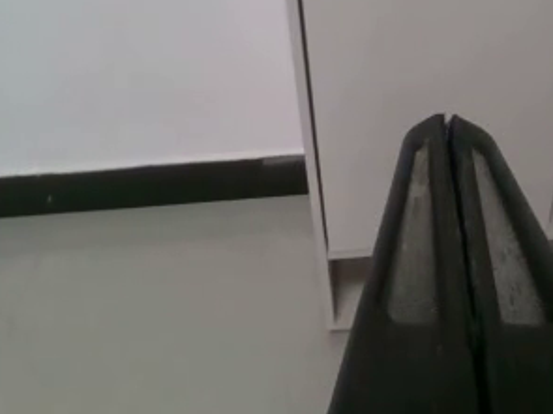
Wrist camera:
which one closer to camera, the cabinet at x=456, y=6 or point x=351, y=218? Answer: the cabinet at x=456, y=6
